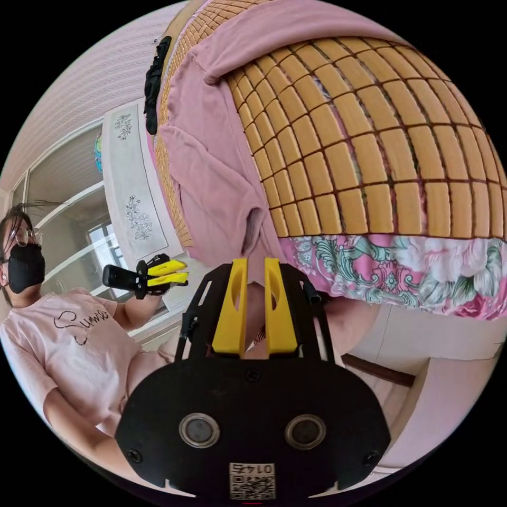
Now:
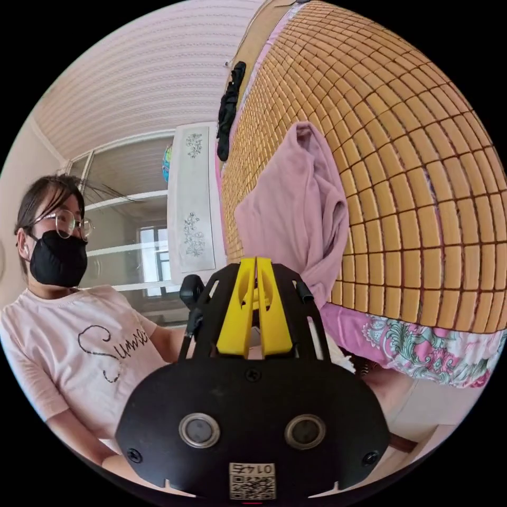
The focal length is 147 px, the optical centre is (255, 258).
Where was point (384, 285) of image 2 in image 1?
[295, 201]
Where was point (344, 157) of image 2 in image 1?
[239, 94]
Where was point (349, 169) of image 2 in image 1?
[245, 101]
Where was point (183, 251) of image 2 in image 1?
[132, 238]
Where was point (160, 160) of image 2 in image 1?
[92, 152]
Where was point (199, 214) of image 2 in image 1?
[139, 195]
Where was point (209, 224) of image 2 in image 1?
[151, 203]
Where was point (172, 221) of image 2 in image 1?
[114, 210]
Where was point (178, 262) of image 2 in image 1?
[130, 250]
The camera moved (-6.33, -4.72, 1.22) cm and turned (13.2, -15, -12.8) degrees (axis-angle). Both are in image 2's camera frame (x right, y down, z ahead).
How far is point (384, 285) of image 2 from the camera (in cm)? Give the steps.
Same point in image 1: (295, 201)
Lens distortion: too large to triangulate
Estimated depth ≈ 13.9 cm
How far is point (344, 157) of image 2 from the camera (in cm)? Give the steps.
Same point in image 1: (239, 94)
Lens distortion: too large to triangulate
Estimated depth ≈ 16.3 cm
